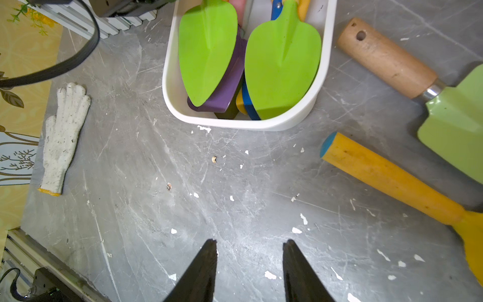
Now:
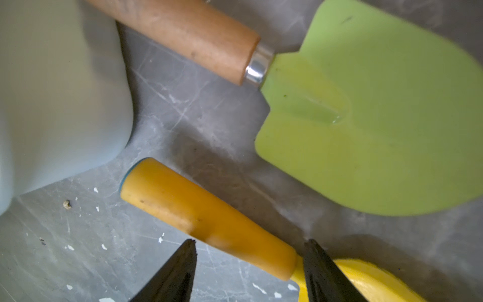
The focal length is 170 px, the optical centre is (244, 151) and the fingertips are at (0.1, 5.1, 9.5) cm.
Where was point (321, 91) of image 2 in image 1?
[471, 111]
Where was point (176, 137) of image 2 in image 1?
[337, 125]
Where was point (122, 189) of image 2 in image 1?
[331, 144]
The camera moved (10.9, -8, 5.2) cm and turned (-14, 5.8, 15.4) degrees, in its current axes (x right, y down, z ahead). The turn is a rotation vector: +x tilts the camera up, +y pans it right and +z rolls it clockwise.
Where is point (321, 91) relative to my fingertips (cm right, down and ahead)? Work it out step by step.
In image 1: (471, 111)
Lens distortion: small
With the camera's turn undone = (471, 111) rotated by (14, -5.8, -15.4) degrees = (430, 12)
Parallax in x = 430 - 321 = 109 px
Pixels from centre = 430 - 244 = 186 px
Depth = (focal length * move right - pixels from centre * move ahead) / parallax = (170 * 10.9 - 186 * 5.2) / 109 = (1853 - 967.2) / 109 = 885.8 / 109 = 8.1 cm
Right of the camera ~ 3.7 cm
Down from the camera ~ -2.7 cm
From the fingertips = (right, down, depth) - fingertips = (3.7, -2.7, 8.1) - (0.1, 5.1, 9.5) = (3.6, -7.8, -1.4) cm
Would closing now pinch that exact spot? no
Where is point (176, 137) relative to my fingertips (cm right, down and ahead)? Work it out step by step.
In image 1: (337, 125)
Lens distortion: small
With the camera's turn undone = (337, 125) rotated by (14, -5.8, -15.4) degrees = (307, 60)
Parallax in x = 307 - 176 = 131 px
Pixels from centre = 307 - 244 = 63 px
Depth = (focal length * move right - pixels from centre * move ahead) / parallax = (170 * 10.9 - 63 * 5.2) / 131 = (1853 - 327.6) / 131 = 1525.4 / 131 = 11.6 cm
Right of the camera = (x - centre x) * depth / focal length = (176 - 244) * 11.6 / 170 = -4.6 cm
Down from the camera = (y - centre y) * depth / focal length = (137 - 151) * 11.6 / 170 = -1.0 cm
From the fingertips = (right, down, depth) - fingertips = (-4.6, -1.0, 11.6) - (0.1, 5.1, 9.5) = (-4.7, -6.1, 2.1) cm
Would closing now pinch that exact spot? no
